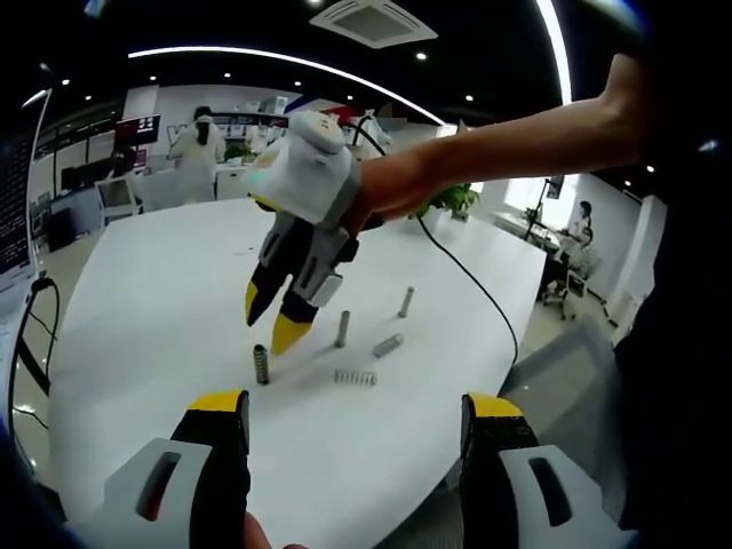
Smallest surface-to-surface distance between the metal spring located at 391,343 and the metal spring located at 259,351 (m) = 0.145 metres
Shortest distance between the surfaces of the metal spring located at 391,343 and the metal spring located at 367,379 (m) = 0.033 metres
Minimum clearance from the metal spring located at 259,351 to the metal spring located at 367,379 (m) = 0.081 metres
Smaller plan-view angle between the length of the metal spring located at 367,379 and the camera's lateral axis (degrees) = 7°
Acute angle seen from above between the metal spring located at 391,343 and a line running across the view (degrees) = 45°
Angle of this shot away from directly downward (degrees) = 63°
